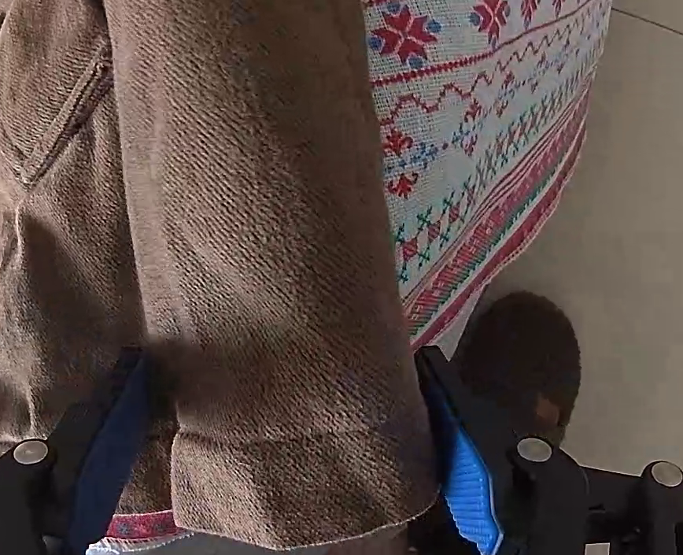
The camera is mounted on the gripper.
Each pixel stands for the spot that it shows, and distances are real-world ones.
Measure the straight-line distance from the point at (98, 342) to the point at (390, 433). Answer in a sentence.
The direct distance between the point at (98, 342) and the point at (390, 433) works out to 7.7 centimeters.
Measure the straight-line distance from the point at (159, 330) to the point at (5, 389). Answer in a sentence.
The direct distance between the point at (159, 330) and the point at (5, 389) works out to 7.4 centimeters.
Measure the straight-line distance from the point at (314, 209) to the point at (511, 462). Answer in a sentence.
The direct distance between the point at (314, 209) and the point at (511, 462) works out to 5.4 centimeters.
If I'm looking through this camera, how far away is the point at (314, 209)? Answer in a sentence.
The range from the camera to the point at (314, 209) is 7.9 centimeters.
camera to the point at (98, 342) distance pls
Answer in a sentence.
The estimated depth of the point at (98, 342) from the camera is 11.3 centimeters.
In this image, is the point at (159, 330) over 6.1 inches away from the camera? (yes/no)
No
